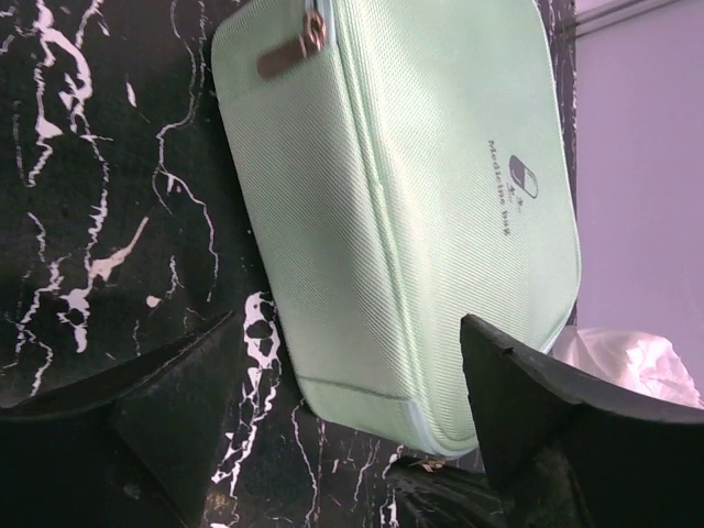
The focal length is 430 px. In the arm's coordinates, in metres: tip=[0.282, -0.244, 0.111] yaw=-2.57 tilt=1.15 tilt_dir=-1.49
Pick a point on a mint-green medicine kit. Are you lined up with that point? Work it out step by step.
Mint-green medicine kit: pixel (392, 125)
Going straight down, the gripper lands at: (205, 314)
Error right in the picture: about 0.030 m
Error up in the picture: about 0.080 m
Picture right, in the arm's axes = (cos(yaw), sin(yaw)) = (cos(-2.57), sin(-2.57)) = (-0.841, -0.541)
Picture up, in the arm's axes = (-sin(yaw), cos(yaw)) = (0.541, -0.841)
Move = error right * picture right + error up * picture up = 0.030 * (-0.841, -0.541) + 0.080 * (0.541, -0.841) = (0.018, -0.084) m
New position = tip + move = (0.282, -0.244) + (0.018, -0.084) = (0.300, -0.328) m
Distance to move = sqrt(0.018^2 + (-0.084)^2) = 0.086 m
Lined up (within 0.02 m)? 0.086 >= 0.02, so no
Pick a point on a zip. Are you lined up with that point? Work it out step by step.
Zip: pixel (316, 35)
Going straight down, the gripper lands at: (205, 314)
Error right in the picture: about -0.003 m
Error up in the picture: about 0.109 m
Picture right, in the arm's axes = (cos(yaw), sin(yaw)) = (cos(-2.57), sin(-2.57)) = (-0.841, -0.541)
Picture up, in the arm's axes = (-sin(yaw), cos(yaw)) = (0.541, -0.841)
Move = error right * picture right + error up * picture up = -0.003 * (-0.841, -0.541) + 0.109 * (0.541, -0.841) = (0.061, -0.090) m
New position = tip + move = (0.282, -0.244) + (0.061, -0.090) = (0.343, -0.334) m
Distance to move = sqrt(0.061^2 + (-0.090)^2) = 0.109 m
Lined up (within 0.02 m)? 0.109 >= 0.02, so no
